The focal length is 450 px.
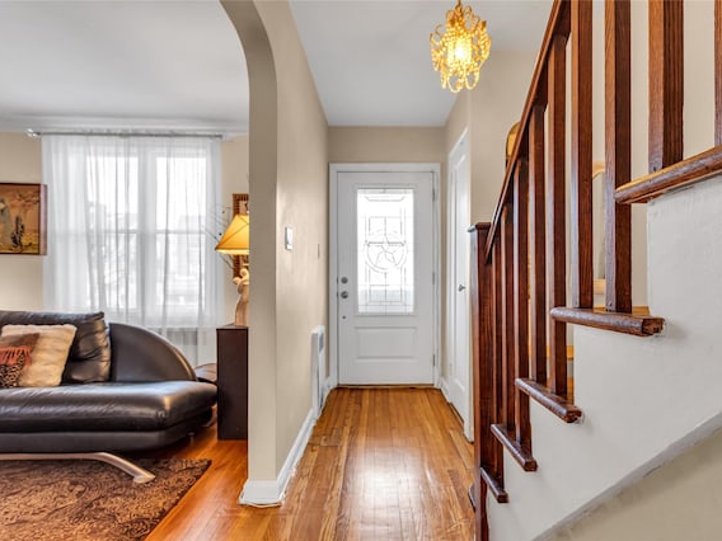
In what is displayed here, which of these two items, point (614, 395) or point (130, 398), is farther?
point (130, 398)

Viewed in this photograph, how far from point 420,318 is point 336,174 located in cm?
163

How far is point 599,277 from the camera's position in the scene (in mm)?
2444

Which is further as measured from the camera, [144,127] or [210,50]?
[144,127]

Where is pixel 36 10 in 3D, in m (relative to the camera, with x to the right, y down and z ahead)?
(-1.90, -1.53, 2.75)

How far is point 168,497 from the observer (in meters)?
2.21

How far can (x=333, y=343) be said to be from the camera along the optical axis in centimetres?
445

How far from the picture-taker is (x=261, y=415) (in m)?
2.14

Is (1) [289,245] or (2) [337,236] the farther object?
(2) [337,236]

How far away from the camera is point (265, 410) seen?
2.14 meters

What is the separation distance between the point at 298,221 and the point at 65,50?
6.80ft

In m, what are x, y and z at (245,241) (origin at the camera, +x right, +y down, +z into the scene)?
(-0.75, -0.19, 3.00)

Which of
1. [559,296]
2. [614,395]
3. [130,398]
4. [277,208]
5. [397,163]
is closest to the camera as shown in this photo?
[614,395]

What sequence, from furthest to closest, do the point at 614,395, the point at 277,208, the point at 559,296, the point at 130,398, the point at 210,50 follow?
the point at 210,50 > the point at 130,398 > the point at 277,208 > the point at 559,296 > the point at 614,395

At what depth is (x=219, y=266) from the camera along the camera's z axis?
4.57 metres

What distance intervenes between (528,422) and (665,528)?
46 cm

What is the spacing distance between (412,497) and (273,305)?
1.14 meters

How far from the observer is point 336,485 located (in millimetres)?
2320

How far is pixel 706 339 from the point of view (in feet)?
1.77

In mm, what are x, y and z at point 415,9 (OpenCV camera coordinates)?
(306, -1470, 2547)

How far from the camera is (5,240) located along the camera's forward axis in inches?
182

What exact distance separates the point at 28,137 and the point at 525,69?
4689mm

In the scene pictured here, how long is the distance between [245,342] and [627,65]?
8.72ft
